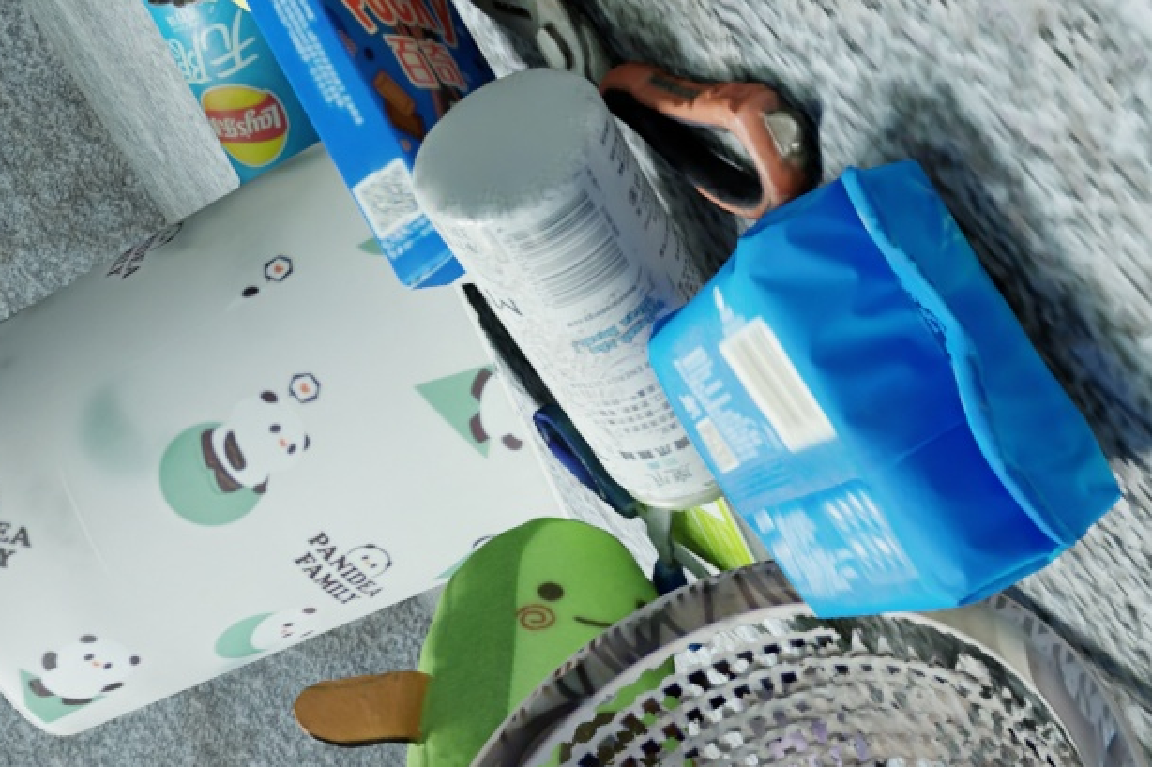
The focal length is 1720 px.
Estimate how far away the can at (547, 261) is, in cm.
51.2
